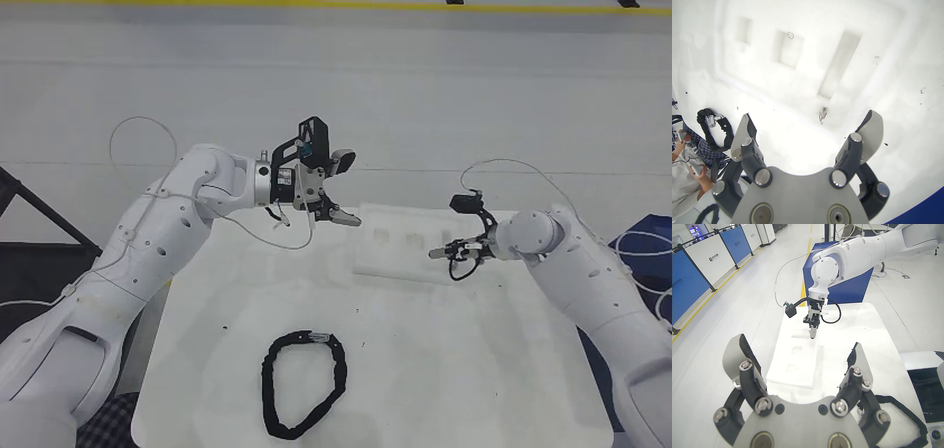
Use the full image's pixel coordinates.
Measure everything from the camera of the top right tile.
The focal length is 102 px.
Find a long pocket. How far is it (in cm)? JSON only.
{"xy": [840, 63], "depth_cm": 14.0}
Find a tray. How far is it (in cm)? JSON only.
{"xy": [757, 84], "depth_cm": 19.7}
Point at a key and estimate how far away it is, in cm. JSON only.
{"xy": [823, 114], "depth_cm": 17.2}
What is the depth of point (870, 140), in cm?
8.1
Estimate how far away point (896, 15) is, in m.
0.10
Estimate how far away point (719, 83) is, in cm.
29.3
